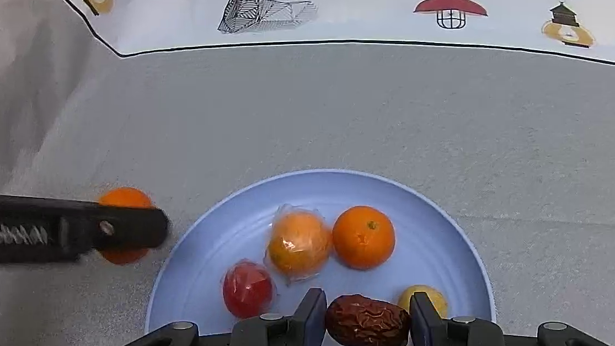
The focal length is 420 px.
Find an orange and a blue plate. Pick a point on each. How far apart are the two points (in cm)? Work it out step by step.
Orange: pixel (364, 241), depth ≈ 23.6 cm
Blue plate: pixel (432, 253), depth ≈ 25.0 cm
Offset in the image plane ≈ 4.2 cm
Depth offset = 25.0 - 23.6 = 1.4 cm
Distance = √(offset in the image plane² + depth offset²) = √(4.2² + 1.4²) = 4.4 cm
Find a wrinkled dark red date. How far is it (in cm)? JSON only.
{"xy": [361, 323], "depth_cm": 13.5}
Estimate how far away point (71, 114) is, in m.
0.381
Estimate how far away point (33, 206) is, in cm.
9.0
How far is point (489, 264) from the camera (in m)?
0.255
